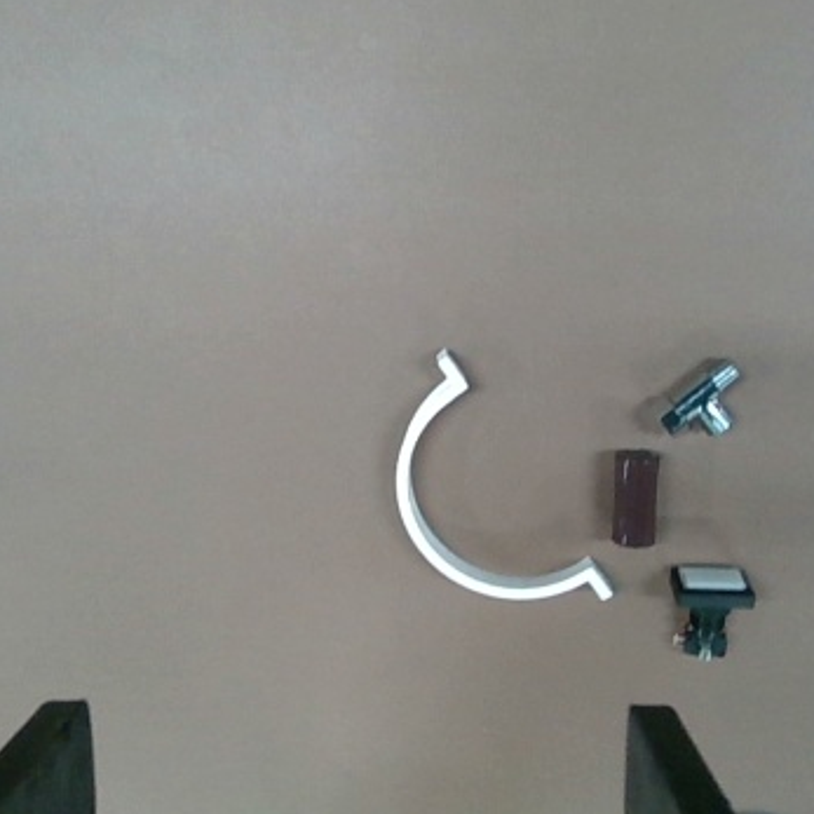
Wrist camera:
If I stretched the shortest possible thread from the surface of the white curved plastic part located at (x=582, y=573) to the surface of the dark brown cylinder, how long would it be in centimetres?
2.2

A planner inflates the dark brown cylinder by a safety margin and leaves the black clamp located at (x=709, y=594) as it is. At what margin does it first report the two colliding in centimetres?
2.8

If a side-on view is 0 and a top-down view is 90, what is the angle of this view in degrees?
77

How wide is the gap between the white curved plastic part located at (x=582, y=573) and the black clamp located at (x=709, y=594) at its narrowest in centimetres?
4.0

